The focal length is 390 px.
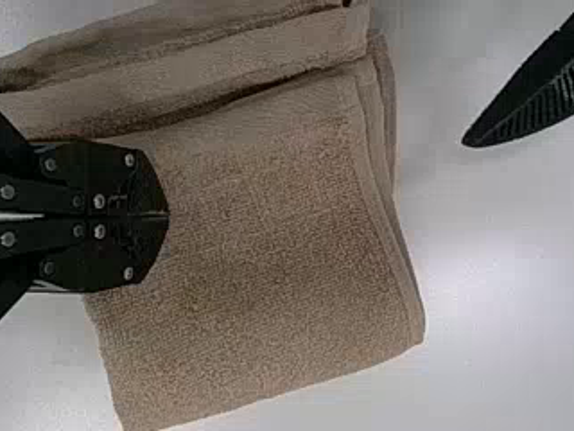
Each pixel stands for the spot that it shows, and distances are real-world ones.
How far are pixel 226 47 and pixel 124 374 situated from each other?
0.587 ft

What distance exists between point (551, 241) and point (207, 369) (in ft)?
0.912

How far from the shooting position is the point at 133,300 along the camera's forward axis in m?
0.209

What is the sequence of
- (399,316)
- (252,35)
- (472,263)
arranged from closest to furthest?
(252,35), (399,316), (472,263)

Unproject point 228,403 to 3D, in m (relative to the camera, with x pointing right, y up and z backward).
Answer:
(-0.032, -0.105, -0.218)

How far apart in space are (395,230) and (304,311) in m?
0.071

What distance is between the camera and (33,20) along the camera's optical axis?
0.667ft

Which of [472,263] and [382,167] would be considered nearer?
[382,167]

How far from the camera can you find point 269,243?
22.0 cm

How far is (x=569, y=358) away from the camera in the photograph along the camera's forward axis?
0.347 meters

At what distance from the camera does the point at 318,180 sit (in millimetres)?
217

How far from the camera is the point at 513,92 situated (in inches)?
7.76

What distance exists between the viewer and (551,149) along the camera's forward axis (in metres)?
0.279

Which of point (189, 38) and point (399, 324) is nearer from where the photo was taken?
point (189, 38)

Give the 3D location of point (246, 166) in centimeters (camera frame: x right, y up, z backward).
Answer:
(-2.1, 2.7, -21.0)

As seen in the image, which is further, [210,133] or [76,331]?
[76,331]

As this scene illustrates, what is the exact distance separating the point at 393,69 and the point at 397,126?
0.035 metres

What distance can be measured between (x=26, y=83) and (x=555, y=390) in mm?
472

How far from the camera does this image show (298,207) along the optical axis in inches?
8.64

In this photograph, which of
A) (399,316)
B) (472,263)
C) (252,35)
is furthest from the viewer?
(472,263)

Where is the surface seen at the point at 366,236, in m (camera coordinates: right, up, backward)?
(0.046, -0.012, -0.224)

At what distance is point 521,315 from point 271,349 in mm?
227

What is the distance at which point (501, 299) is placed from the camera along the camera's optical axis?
1.008 ft
